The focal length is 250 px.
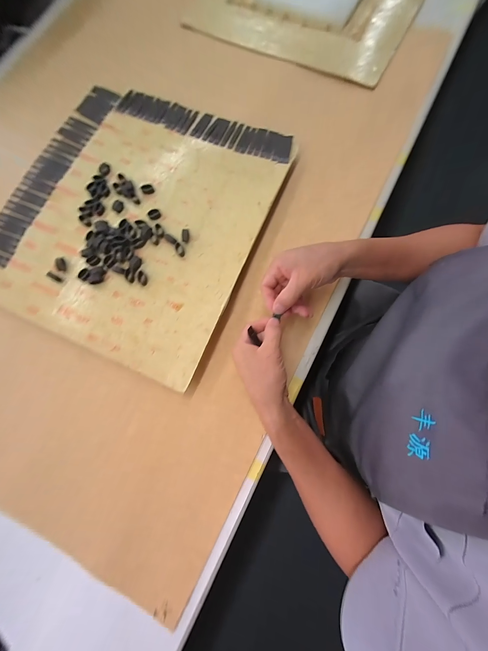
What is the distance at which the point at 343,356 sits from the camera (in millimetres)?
427

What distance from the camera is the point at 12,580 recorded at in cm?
33.9

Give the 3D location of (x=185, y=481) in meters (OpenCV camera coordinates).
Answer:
(-0.079, 0.210, 0.332)

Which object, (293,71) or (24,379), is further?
(293,71)

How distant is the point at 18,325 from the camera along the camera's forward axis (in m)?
0.376

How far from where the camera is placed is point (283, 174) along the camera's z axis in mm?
410

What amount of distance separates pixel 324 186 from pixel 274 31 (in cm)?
37.8

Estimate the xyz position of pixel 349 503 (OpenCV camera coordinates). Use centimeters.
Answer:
(12.0, 20.3, 28.2)

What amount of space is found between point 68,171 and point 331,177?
46.2 centimetres

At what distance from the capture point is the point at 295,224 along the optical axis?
0.418m

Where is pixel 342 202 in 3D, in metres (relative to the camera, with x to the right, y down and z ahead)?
(0.170, -0.212, 0.426)

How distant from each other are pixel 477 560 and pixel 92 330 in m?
0.449

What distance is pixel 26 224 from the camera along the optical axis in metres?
0.408

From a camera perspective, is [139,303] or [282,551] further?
[282,551]

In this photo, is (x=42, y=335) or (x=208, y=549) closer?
(x=208, y=549)

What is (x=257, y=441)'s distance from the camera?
34.3 centimetres

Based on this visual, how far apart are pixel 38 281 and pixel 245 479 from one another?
42.9cm

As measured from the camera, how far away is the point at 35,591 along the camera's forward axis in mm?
344

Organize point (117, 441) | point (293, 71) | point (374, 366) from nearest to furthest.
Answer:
1. point (374, 366)
2. point (117, 441)
3. point (293, 71)

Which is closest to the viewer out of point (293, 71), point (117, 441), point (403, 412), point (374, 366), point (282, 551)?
point (403, 412)

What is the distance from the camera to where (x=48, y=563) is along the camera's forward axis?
1.221 feet

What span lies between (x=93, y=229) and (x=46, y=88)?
0.431m

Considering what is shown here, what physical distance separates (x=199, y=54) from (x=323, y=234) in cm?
49.7
